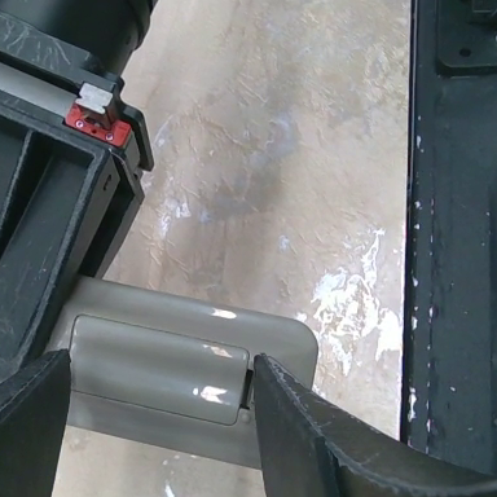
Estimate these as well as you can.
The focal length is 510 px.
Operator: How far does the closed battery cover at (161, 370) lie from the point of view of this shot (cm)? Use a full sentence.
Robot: The closed battery cover at (161, 370) sits 15.0 cm from the camera.
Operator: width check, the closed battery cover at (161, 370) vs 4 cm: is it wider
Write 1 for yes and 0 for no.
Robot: 0
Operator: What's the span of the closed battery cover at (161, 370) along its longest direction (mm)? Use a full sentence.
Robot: The span of the closed battery cover at (161, 370) along its longest direction is 53 mm.
